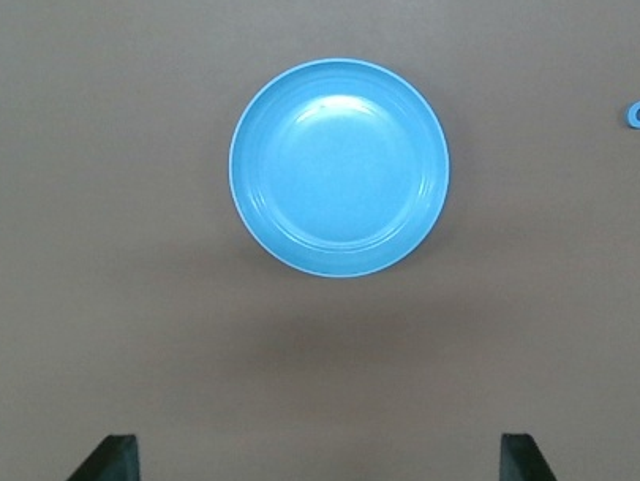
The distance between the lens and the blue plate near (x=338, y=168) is 22.2 in.
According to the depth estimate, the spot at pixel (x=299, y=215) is 22.6 in from the camera.
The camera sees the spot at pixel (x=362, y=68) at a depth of 20.8 in.
